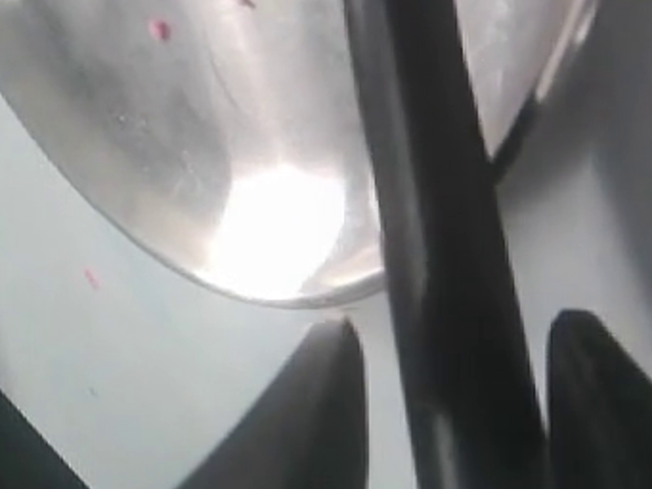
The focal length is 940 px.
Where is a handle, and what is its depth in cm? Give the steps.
Pixel: (463, 360)
Edge pixels: (377, 192), (490, 173)
Apparent span = √((490 - 377)² + (192 - 173)²) = 115 px
Real span ≈ 1.4 cm
Distance from the camera = focal length · real span / apparent span = 940 · 1.4 / 115 = 11.4 cm
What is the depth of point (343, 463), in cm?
10.3
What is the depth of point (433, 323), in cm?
11.0
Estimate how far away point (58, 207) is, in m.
0.315
